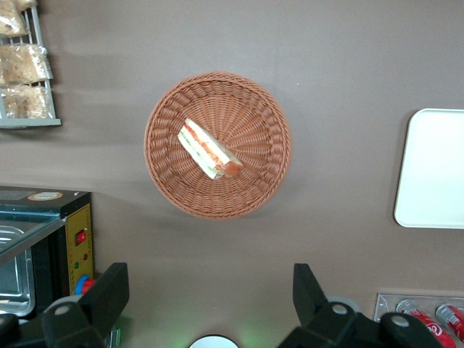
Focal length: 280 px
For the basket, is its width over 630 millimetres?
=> No
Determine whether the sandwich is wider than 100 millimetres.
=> No
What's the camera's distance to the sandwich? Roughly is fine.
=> 512 millimetres
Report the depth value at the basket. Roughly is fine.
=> 564 millimetres
